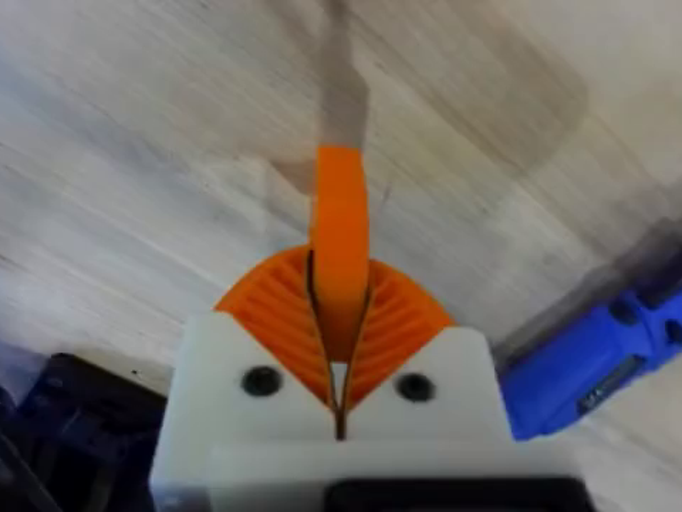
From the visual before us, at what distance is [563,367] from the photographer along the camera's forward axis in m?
0.287

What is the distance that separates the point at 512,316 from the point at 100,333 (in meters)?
0.241

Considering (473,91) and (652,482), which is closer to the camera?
(473,91)

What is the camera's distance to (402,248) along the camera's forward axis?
0.915 feet

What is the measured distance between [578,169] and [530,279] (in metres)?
0.067

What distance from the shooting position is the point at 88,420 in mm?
311

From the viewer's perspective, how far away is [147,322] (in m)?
0.297

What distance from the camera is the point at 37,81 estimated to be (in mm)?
222

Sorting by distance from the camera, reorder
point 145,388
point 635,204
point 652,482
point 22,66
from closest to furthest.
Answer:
point 22,66 → point 635,204 → point 145,388 → point 652,482

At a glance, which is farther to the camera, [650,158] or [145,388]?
[145,388]

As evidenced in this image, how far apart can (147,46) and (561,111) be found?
0.614 ft

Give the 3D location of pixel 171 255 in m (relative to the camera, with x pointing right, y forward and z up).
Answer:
(-0.090, 0.273, 0.000)

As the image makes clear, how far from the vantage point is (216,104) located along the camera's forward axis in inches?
9.12

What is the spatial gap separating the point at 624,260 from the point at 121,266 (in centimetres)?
27.5

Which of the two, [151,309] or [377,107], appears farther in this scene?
[151,309]

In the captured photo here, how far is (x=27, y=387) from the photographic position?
0.319 meters

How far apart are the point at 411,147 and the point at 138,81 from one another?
0.127 metres

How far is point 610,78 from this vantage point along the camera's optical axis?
9.24 inches

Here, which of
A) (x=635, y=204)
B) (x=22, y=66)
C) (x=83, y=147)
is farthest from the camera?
(x=635, y=204)

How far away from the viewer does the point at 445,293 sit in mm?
297

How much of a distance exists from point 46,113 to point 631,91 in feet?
0.871

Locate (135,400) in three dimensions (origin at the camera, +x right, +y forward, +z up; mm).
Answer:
(-127, 319, -89)

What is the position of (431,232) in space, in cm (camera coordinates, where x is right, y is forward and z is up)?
(4.7, 27.5, 1.2)
